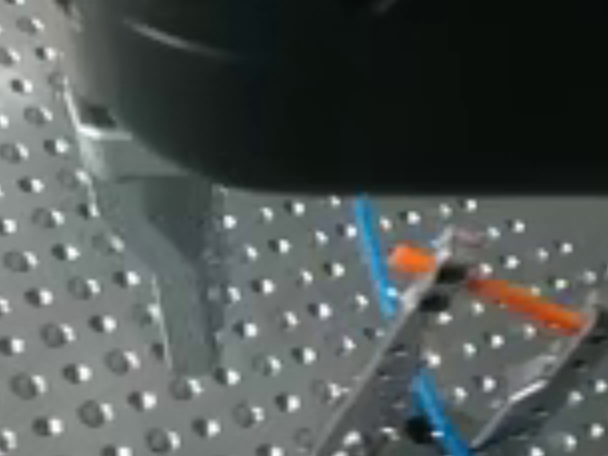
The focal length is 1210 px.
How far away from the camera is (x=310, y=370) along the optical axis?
0.374 metres

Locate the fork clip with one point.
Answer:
(426, 370)

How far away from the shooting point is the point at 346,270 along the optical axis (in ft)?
1.336

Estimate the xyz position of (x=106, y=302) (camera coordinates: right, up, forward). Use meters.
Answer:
(-0.059, -0.022, 0.365)

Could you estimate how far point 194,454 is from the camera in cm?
34.1

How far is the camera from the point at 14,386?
33.9cm

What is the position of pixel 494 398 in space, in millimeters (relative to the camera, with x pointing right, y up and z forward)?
(62, -55, 391)

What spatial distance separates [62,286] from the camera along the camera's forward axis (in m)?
0.365

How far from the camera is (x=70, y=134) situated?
40.7 cm

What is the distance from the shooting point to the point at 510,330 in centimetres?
41.4

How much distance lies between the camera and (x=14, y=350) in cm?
34.8
